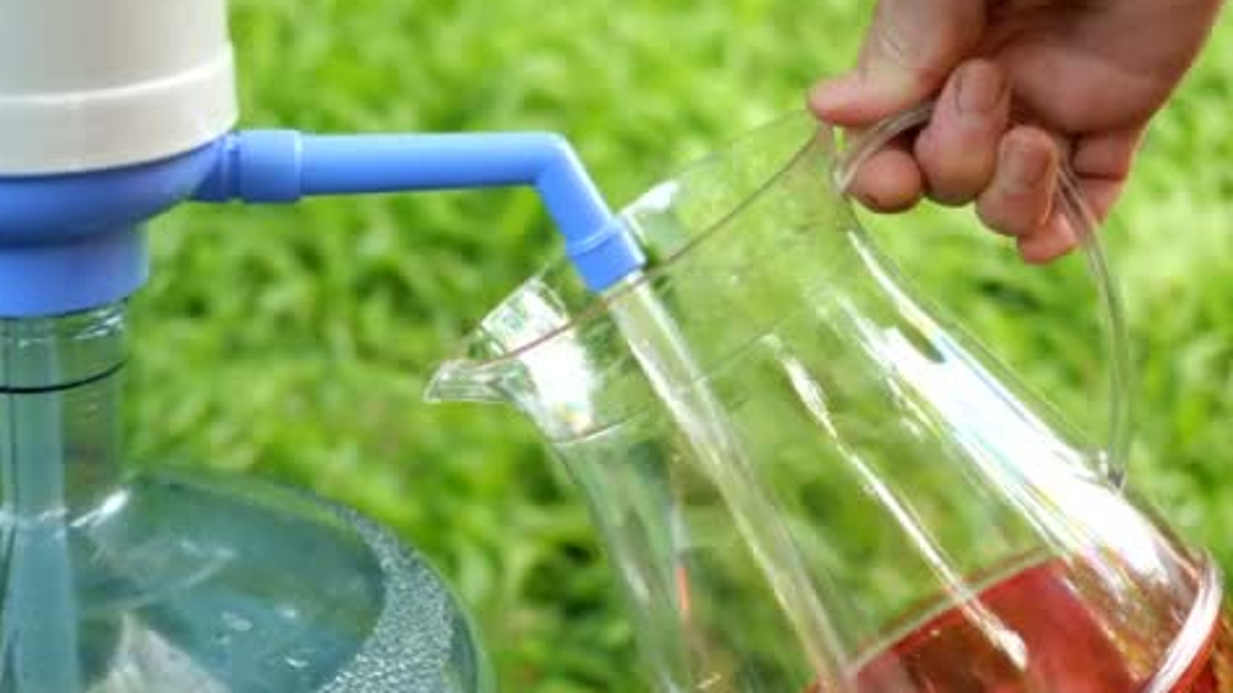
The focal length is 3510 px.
Seen from the camera, the transparent jug rim lies at a depth of 38.6 in.
The object referred to as the glass jug handle seen at (1090, 254) is roughly 4.5 in long.
Taking its longest dimension, the transparent jug rim measures about 4.5 in.
To grasp the curved plastic nozzle, the gripper must open about 0.6 in.
The span of the jug spout seen at (538, 358) from edge to edge is 1.7 in.
Lengthwise, the curved plastic nozzle comes in at around 4.6 in.
